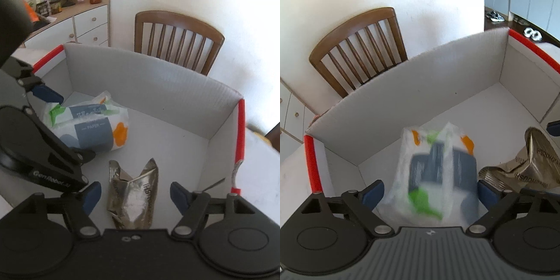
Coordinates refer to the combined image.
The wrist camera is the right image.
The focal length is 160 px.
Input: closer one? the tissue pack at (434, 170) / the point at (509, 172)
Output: Going with the tissue pack at (434, 170).
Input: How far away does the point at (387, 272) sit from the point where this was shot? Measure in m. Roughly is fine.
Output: The point at (387, 272) sits about 0.04 m away.
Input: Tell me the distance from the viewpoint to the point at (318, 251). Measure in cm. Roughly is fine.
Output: Its depth is about 4 cm.
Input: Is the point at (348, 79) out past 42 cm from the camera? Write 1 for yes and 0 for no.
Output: 1
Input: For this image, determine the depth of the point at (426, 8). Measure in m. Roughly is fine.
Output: Somewhere near 0.66 m.
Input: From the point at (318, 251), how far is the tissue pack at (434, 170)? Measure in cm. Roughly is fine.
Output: My estimate is 10 cm.
